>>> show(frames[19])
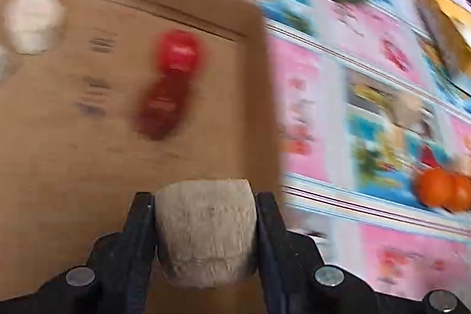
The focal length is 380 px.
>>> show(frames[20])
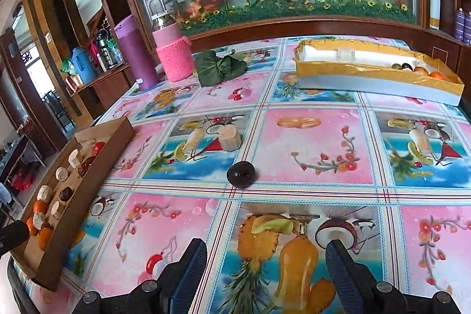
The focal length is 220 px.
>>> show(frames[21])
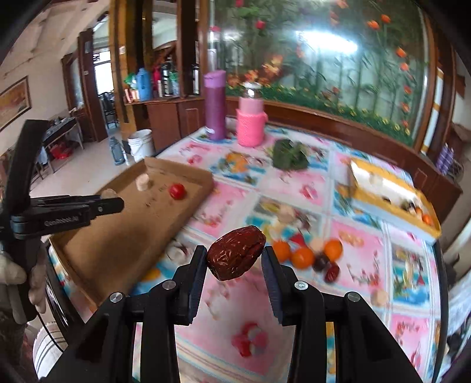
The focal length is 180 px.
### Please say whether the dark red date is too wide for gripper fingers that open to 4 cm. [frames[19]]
No

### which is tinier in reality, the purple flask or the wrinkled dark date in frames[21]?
The wrinkled dark date

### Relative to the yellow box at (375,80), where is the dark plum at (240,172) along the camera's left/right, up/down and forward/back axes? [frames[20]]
Left: 19 cm, down: 14 cm, back: 7 cm

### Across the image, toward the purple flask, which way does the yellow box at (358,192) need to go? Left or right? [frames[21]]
Left

